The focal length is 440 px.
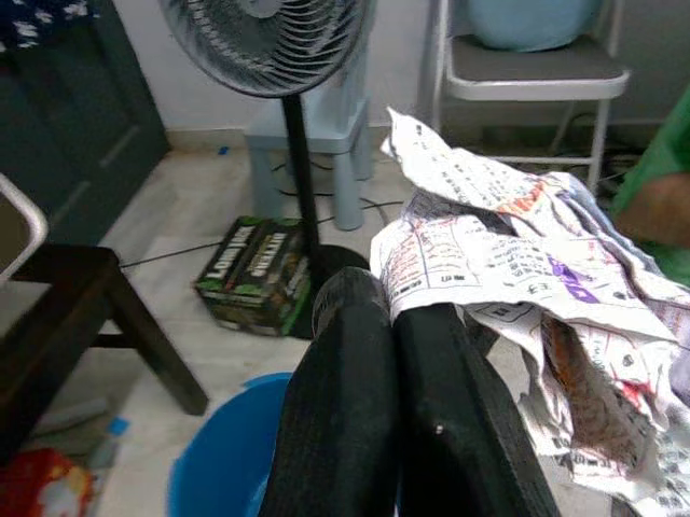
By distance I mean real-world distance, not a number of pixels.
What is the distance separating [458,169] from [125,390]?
97.2 centimetres

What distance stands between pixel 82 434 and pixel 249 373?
335mm

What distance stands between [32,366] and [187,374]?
34.7 cm

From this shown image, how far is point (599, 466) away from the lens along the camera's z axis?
90 mm

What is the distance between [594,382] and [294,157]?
0.75 m

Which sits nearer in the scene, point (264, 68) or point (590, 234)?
point (590, 234)

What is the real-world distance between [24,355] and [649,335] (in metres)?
0.57

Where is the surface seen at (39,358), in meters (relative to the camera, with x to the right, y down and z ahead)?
(-0.332, 0.111, 0.476)

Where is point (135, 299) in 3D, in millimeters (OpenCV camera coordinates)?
(-311, 65, 649)

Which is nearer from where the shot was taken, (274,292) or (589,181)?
(274,292)

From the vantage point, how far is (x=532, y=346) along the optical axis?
0.290ft

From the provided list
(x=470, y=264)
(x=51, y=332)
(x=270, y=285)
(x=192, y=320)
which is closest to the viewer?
(x=470, y=264)

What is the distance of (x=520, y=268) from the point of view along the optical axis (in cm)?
9.1

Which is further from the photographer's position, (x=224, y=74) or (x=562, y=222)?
(x=224, y=74)

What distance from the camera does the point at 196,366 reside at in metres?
0.93

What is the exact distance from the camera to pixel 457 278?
81mm

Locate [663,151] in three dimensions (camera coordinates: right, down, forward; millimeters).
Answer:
(653, -216, 894)

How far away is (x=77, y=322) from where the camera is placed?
0.53 meters

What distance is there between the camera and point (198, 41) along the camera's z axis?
548 mm

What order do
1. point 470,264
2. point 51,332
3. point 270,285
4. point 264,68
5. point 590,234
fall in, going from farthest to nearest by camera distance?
point 270,285
point 264,68
point 51,332
point 590,234
point 470,264

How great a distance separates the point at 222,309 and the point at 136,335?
0.26 m

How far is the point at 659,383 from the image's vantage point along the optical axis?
0.08m

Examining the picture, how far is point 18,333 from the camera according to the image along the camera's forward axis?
49.6 centimetres
